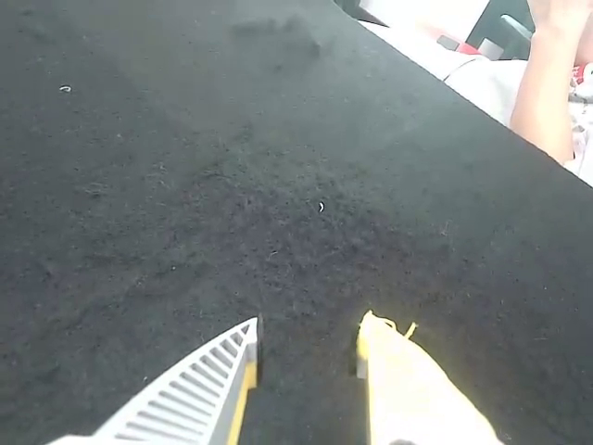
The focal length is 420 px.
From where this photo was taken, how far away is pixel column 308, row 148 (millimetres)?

The estimated depth of pixel column 308, row 148 from the camera is 298 mm.

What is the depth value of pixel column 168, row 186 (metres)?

Seen from the camera, pixel column 168, row 186 lies at a depth of 0.24 m.

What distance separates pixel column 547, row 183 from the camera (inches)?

Relative to the camera, pixel column 547, row 183 sits at a depth of 14 in.

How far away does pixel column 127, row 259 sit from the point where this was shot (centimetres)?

Measured from the camera, pixel column 127, row 259 is 22 cm away.

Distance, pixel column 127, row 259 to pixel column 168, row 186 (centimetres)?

The straight-line distance between pixel column 127, row 259 and pixel column 168, row 186 is 5 cm.

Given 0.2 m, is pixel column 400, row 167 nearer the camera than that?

no

